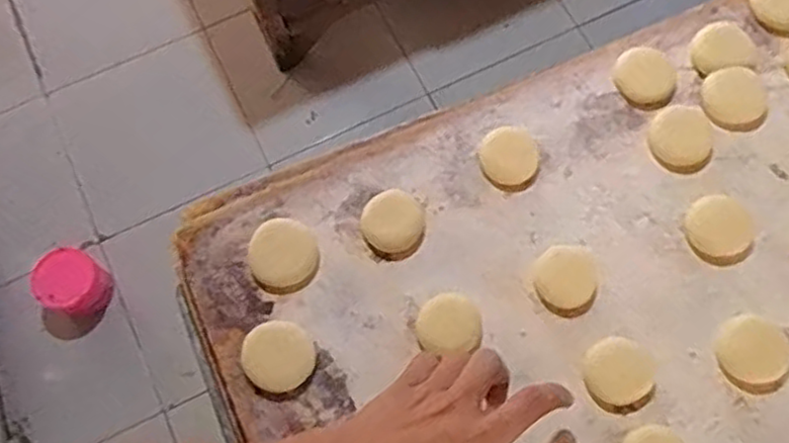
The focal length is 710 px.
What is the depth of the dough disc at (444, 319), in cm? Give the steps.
Opposite edges: (414, 324), (482, 324)
Physical span ≈ 4.9 cm
Span in pixels = 482 - 414 = 68 px
Distance from the camera = focal length * physical span / span in pixels = 710 * 4.9 / 68 = 51.2 cm
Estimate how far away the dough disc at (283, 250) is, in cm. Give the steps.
Opposite edges: (282, 217), (282, 292)
Physical span ≈ 5.5 cm
Span in pixels = 292 - 217 = 75 px
Distance from the camera = focal length * physical span / span in pixels = 710 * 5.5 / 75 = 52.1 cm
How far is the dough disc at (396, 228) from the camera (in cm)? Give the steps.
Opposite edges: (392, 188), (392, 259)
Physical span ≈ 5.3 cm
Span in pixels = 259 - 188 = 71 px
Distance from the camera = focal length * physical span / span in pixels = 710 * 5.3 / 71 = 53.0 cm
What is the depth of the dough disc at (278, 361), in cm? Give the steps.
Opposite edges: (240, 357), (316, 357)
Physical span ≈ 5.4 cm
Span in pixels = 316 - 240 = 76 px
Distance from the camera = focal length * physical span / span in pixels = 710 * 5.4 / 76 = 50.4 cm
